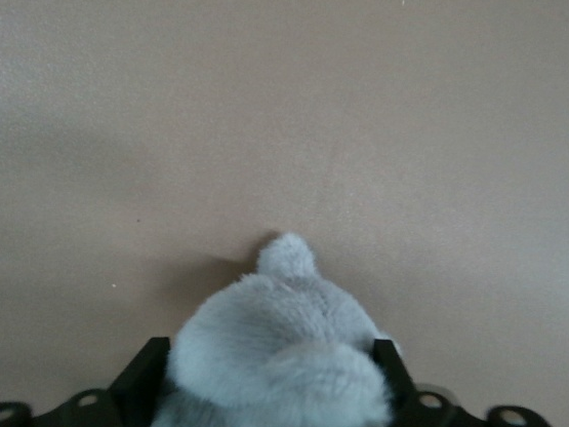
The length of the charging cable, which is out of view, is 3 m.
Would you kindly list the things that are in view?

In view are a pale grey plush object, two black gripper jaws and a plain greyish-beige surface.

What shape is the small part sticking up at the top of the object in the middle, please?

A small rounded bump

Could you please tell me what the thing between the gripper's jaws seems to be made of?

It seems to be made of soft, fluffy plush fabric.

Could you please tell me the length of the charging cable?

The charging cable is 3 m long.

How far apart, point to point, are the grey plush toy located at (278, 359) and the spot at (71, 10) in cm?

14.7 centimetres

